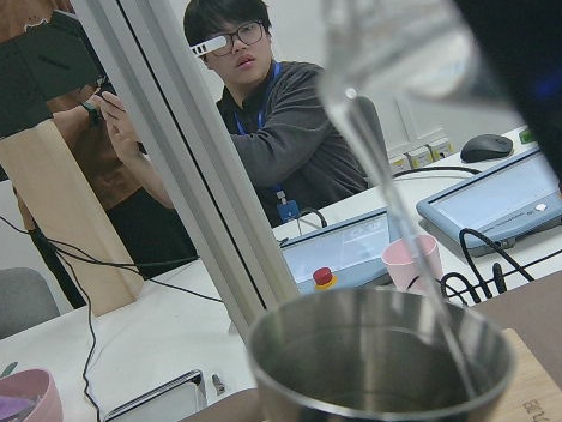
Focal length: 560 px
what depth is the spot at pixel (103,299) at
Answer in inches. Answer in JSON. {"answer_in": 45.7}
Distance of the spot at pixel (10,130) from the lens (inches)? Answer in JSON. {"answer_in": 41.2}
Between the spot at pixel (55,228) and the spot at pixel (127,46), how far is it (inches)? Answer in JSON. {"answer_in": 30.8}
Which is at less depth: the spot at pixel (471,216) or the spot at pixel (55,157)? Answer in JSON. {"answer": "spot at pixel (471,216)"}
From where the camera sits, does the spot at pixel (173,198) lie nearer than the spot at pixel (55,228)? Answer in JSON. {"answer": true}
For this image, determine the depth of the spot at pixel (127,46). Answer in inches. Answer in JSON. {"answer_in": 16.3}
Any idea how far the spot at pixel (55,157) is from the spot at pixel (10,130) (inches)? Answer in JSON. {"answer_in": 3.5}
